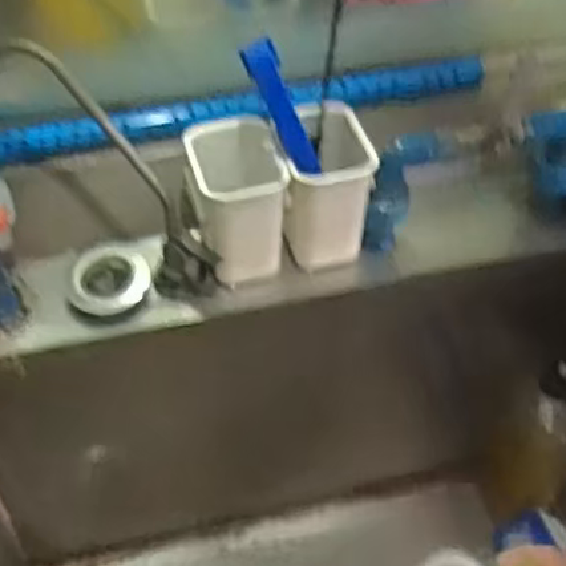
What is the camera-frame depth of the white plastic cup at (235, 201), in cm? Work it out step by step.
Edge pixels: (221, 119), (262, 279)
Actual span parallel to the image plane ≈ 13.9 cm
Span in pixels = √((262 - 221)² + (279 - 119)²) = 165 px
Focal length ≈ 860 px
Distance from the camera = focal length · actual span / span in pixels = 860 · 13.9 / 165 = 72.4 cm
